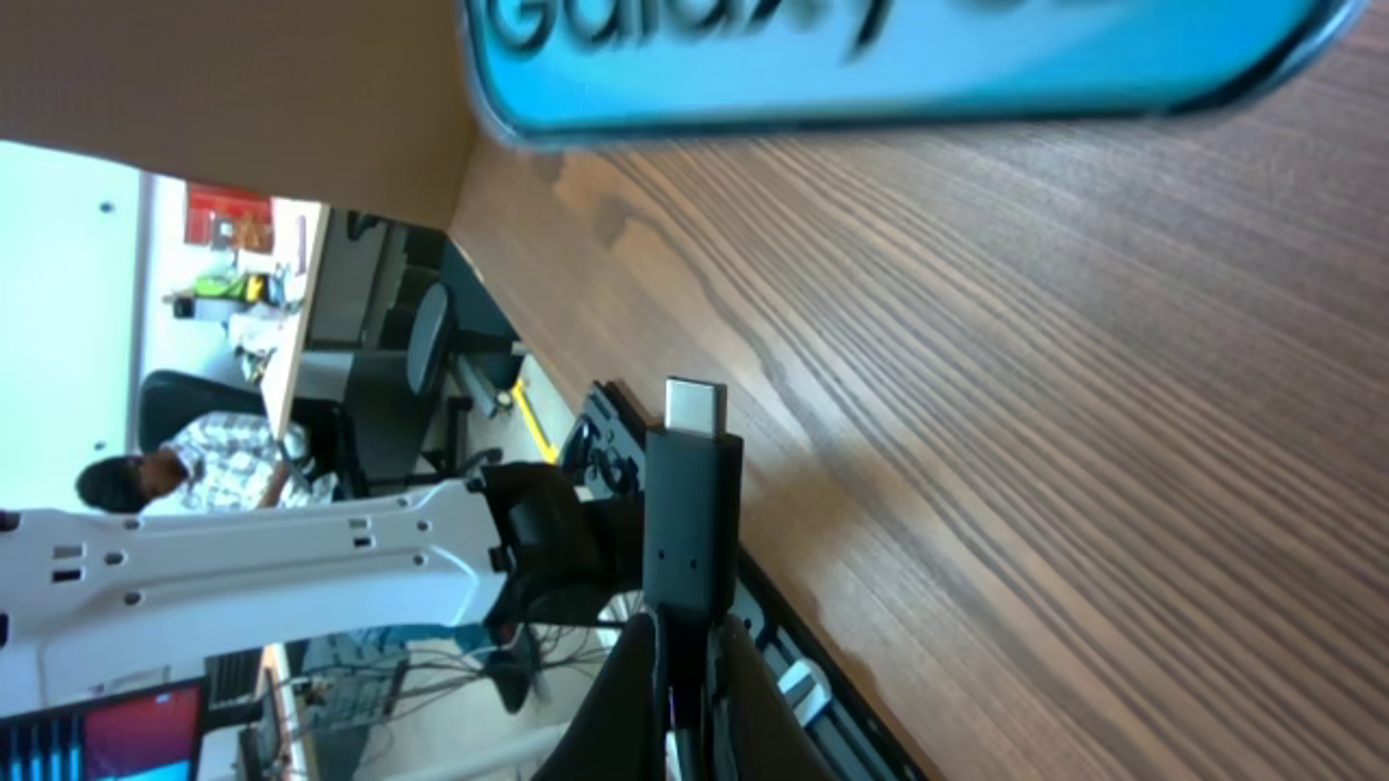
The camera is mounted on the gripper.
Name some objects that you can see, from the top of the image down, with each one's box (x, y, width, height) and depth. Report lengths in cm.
brown cardboard box: [0, 0, 475, 228]; 72.2 cm
black office chair: [406, 282, 111, 193]; 139.2 cm
black office chair: [137, 371, 234, 128]; 219.3 cm
computer monitor: [80, 683, 122, 98]; 124.0 cm

